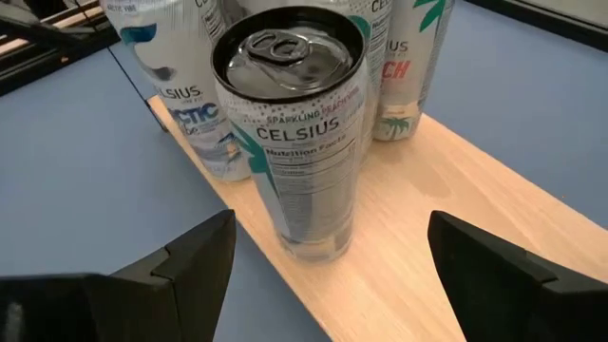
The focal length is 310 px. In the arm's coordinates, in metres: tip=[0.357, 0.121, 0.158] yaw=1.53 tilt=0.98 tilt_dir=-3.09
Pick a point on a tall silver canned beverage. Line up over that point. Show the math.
Tall silver canned beverage: at (290, 66)
Where the gripper would land: (350, 304)
Offset right in the picture ≈ -0.012 m
Offset up in the picture ≈ 0.043 m
Picture right, in the arm's axes = (cos(yaw), sin(yaw)) = (cos(1.53), sin(1.53)) = (0.041, 0.999)
Picture up, in the arm's axes = (-sin(yaw), cos(yaw)) = (-0.999, 0.041)
Move = offset right · picture right + offset up · picture up = -0.012 · (0.041, 0.999) + 0.043 · (-0.999, 0.041) = (-0.043, -0.010) m
Target = tip + move = (0.357, 0.121) + (-0.043, -0.010) = (0.314, 0.111) m
Distance to move = √((-0.043)² + (-0.010)²) = 0.044 m
Lined up before the move (within 0.02 m)? 0.044 ≥ 0.02, so no
